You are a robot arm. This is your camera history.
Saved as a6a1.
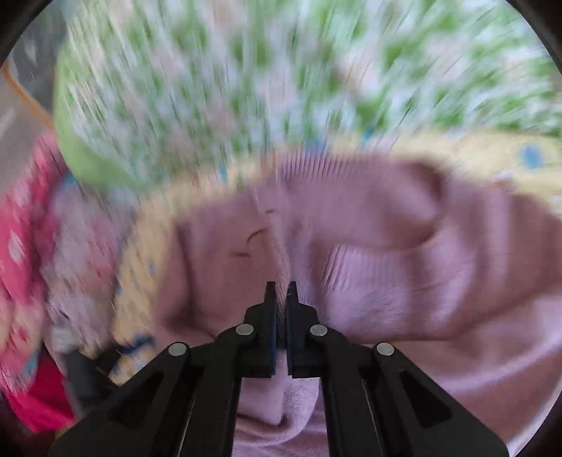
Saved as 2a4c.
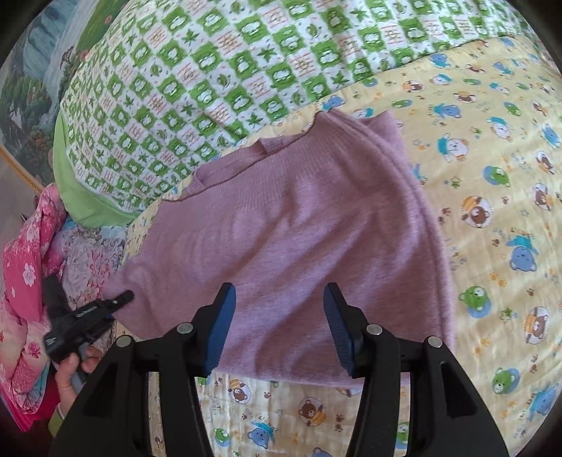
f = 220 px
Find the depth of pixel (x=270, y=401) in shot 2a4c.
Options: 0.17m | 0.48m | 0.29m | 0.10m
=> 0.17m
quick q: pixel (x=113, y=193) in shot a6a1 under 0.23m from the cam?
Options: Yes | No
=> No
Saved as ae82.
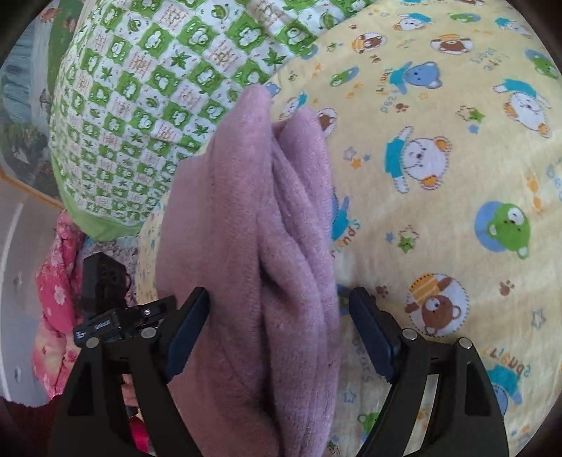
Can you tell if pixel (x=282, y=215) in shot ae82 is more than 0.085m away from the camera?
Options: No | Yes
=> Yes
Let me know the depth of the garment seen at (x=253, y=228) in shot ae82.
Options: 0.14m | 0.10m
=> 0.10m
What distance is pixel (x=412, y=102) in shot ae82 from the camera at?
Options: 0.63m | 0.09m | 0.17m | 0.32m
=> 0.09m
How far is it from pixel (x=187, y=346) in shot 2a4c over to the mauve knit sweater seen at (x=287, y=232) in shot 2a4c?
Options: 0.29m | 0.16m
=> 0.16m
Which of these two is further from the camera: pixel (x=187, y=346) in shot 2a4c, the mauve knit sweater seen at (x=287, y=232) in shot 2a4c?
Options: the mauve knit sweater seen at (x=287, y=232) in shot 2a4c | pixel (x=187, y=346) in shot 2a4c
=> the mauve knit sweater seen at (x=287, y=232) in shot 2a4c
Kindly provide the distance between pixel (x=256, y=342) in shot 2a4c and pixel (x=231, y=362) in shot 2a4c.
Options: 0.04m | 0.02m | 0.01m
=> 0.04m
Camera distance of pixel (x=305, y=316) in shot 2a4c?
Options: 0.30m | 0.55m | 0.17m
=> 0.17m
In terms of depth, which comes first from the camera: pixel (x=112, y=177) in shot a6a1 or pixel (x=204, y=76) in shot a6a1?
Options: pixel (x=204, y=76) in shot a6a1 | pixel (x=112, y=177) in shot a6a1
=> pixel (x=204, y=76) in shot a6a1
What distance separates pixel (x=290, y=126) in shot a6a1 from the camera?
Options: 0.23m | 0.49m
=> 0.23m
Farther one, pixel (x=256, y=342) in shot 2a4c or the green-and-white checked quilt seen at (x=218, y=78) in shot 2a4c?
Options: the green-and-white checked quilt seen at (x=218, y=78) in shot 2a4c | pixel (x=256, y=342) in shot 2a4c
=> the green-and-white checked quilt seen at (x=218, y=78) in shot 2a4c
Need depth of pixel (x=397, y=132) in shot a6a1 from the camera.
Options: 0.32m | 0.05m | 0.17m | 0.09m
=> 0.17m
